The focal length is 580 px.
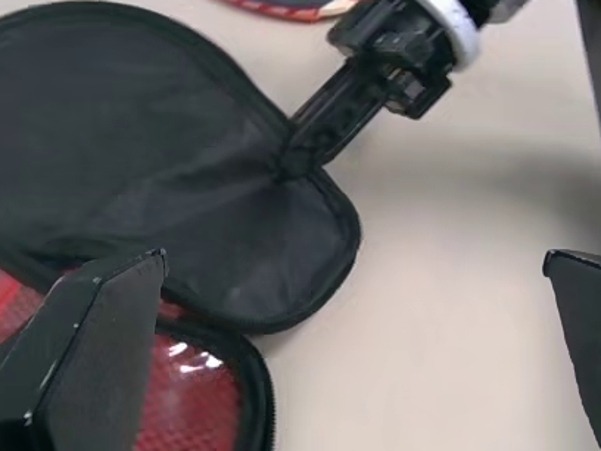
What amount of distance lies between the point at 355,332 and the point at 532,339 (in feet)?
0.28

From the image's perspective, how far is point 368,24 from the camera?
0.28 m

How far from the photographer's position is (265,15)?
1.692ft

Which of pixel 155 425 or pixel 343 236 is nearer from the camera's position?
pixel 155 425

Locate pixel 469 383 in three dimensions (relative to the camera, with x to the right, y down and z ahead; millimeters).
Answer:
(74, 69, 254)

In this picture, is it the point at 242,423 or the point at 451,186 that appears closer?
the point at 242,423

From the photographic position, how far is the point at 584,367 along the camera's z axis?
0.300ft

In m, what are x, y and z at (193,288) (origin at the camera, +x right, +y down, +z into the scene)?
(-0.047, 0.028, 0.259)

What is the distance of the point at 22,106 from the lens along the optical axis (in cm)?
34.4

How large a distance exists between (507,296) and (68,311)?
259 mm

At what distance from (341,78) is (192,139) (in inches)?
3.73

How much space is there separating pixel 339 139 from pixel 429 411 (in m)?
0.15

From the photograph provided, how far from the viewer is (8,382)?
0.205 feet

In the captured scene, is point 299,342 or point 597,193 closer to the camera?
point 299,342

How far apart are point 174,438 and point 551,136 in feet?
1.08

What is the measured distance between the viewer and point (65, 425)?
0.208 ft

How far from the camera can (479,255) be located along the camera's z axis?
0.31m

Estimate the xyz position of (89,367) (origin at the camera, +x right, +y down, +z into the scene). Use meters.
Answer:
(-0.025, 0.017, 0.070)

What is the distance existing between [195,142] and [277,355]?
144mm

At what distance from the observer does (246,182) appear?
31.4cm

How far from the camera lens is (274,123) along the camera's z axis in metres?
0.36
